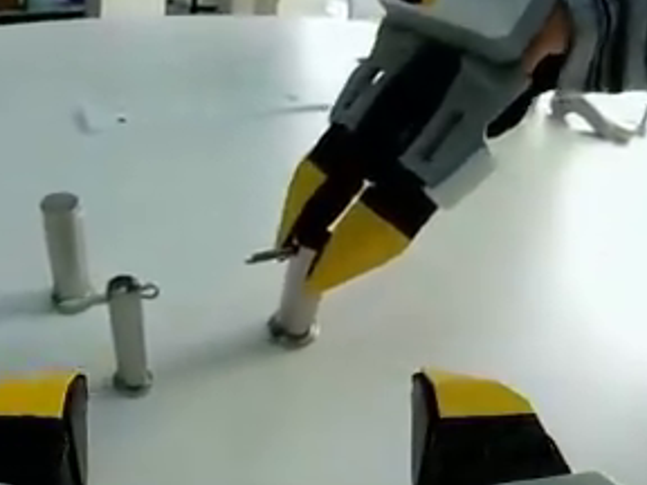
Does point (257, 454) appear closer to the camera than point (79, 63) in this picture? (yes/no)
yes
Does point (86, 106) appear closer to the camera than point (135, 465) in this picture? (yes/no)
no
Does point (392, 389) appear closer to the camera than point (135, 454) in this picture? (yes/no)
no
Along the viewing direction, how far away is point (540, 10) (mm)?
163 millimeters
